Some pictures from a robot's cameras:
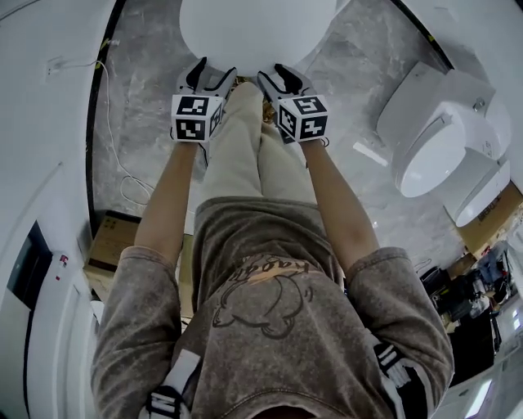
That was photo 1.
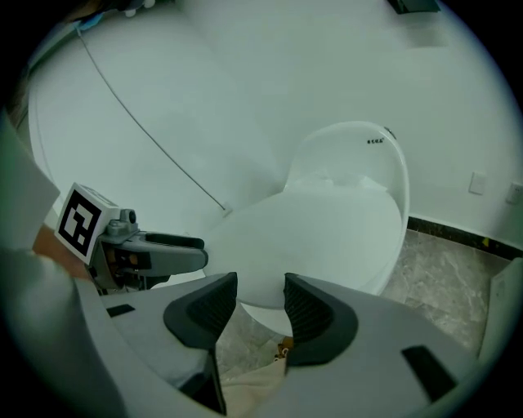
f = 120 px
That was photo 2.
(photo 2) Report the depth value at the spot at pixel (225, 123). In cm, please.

The camera is 73.8 centimeters from the spot at pixel (225, 123).

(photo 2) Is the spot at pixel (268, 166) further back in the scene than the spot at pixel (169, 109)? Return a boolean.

True

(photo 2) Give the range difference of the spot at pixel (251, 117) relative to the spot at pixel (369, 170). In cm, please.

55.2 centimeters farther.

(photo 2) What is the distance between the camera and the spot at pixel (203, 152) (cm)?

71.1 centimeters, roughly.

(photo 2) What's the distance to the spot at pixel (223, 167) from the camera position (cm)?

About 79.7 centimeters from the camera.

